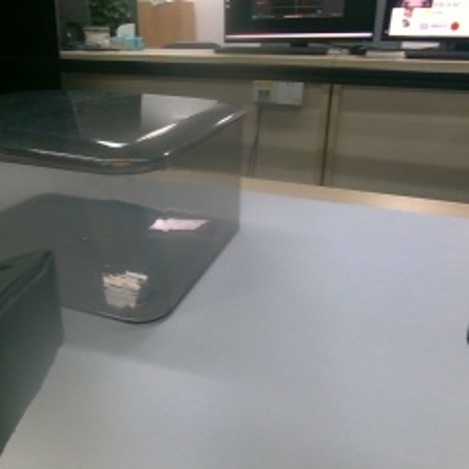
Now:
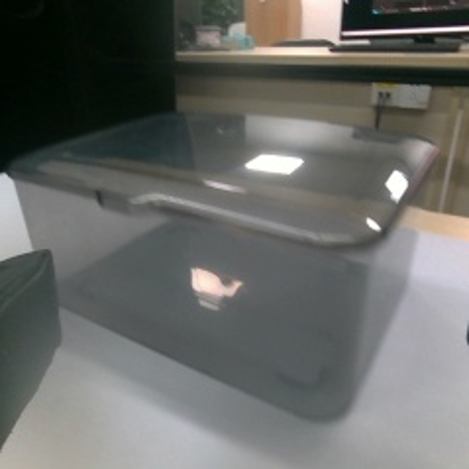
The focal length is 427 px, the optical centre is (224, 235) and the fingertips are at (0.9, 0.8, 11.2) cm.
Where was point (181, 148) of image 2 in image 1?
[26, 115]
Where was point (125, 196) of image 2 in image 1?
out of view
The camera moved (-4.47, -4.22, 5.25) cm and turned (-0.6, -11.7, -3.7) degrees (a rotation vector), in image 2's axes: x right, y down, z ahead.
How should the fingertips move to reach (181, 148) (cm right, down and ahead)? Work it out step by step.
In image 1: (26, 115)
Lens distortion: small
With the camera's turn undone = (26, 115) rotated by (0.6, 11.7, 3.7) degrees = (131, 109)
Shift in x = 131 − 181 = -50 px
Pixels from centre = 131 − 224 = -93 px
Depth = (focal length × move right − pixels from centre × move ahead) / shift = (427 × (-4.47) − (-93) × 5.25) / (-50) = (-1908.69 − (-488.25)) / (-50) = -1420.44 / (-50) = 28.4 cm
Right of the camera = (x − centre x) × depth / focal length = (181 − 224) × 28.4 / 427 = -2.9 cm
Down from the camera = (y − centre y) × depth / focal length = (148 − 235) × 28.4 / 427 = -5.8 cm
Offset = (right, down, depth) − fingertips = (-2.9, -5.8, 28.4) − (0.9, 0.8, 11.2) = (-3.8, -6.6, 17.2) cm
Between the fingers? no
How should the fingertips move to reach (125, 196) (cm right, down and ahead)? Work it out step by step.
In image 1: out of view, so can't triangulate
Depth ≈ 21.5 cm
Right of the camera = (x − centre x) × depth / focal length = (125 − 224) × 21.5 / 427 = -5.0 cm
Down from the camera = (y − centre y) × depth / focal length = (196 − 235) × 21.5 / 427 = -2.0 cm
Offset = (right, down, depth) − fingertips = (-5.0, -2.0, 21.5) − (0.9, 0.8, 11.2) = (-5.9, -2.8, 10.3) cm
Between the fingers? no
